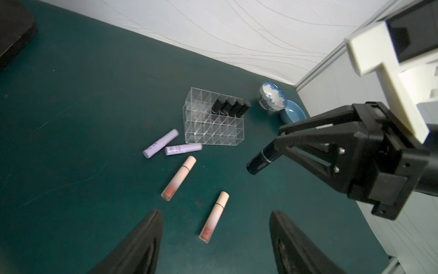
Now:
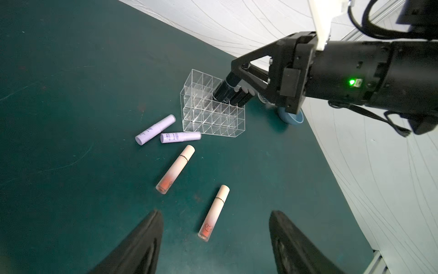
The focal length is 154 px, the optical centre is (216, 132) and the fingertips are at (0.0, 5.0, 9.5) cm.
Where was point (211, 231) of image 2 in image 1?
[211, 234]
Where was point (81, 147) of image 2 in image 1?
[99, 162]
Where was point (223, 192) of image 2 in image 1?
[223, 198]
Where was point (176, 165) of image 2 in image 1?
[178, 175]
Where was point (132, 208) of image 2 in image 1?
[141, 214]
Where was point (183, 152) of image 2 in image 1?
[185, 163]
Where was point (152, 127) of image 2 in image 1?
[158, 142]
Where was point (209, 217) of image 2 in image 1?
[209, 221]
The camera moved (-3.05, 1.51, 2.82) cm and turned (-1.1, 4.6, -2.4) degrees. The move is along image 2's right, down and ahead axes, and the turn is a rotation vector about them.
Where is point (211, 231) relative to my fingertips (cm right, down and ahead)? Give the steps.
In image 1: (211, 234)
Lens distortion: small
Without the rotation = (211, 234) rotated by (1.1, -4.6, 2.4) degrees = (195, 230)
Disparity in x = 195 - 211 = -16 px
Pixels from centre = 195 - 216 = -21 px
Depth = (focal length * move right - pixels from centre * move ahead) / disparity = (154 * (-3.05) - (-21) * 2.82) / (-16) = (-469.7 - (-59.22)) / (-16) = -410.48 / (-16) = 25.7 cm
Right of the camera: about -0.8 cm
Down from the camera: about 15.6 cm
Offset = (right, down, depth) - fingertips = (-0.8, 15.6, 25.7) - (0.0, 5.0, 9.5) = (-0.8, 10.6, 16.2) cm
Between the fingers? no
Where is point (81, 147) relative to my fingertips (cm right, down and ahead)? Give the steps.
In image 1: (99, 162)
Lens distortion: small
Without the rotation = (99, 162) rotated by (1.1, -4.6, 2.4) degrees = (77, 155)
Disparity in y = 155 - 147 = 8 px, too small to triangulate
Depth by eye: about 21.3 cm
Right of the camera: about -18.8 cm
Down from the camera: about 1.9 cm
Offset = (right, down, depth) - fingertips = (-18.8, 1.9, 21.3) - (0.0, 5.0, 9.5) = (-18.8, -3.1, 11.8) cm
Between the fingers? no
